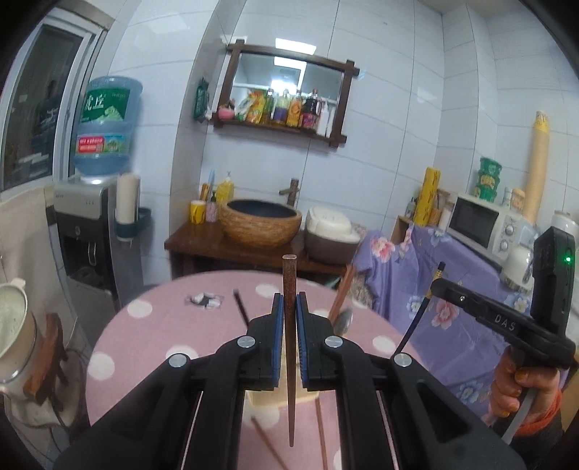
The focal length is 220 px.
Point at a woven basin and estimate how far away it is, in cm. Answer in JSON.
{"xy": [260, 223], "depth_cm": 87.0}
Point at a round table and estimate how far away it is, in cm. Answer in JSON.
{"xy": [152, 325], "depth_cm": 41.6}
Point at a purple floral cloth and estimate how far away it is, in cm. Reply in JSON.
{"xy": [470, 274], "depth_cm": 71.8}
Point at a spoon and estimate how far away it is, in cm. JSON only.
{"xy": [343, 319], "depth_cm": 32.9}
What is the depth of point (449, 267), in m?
0.849
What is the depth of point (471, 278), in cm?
70.2
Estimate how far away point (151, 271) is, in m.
0.940
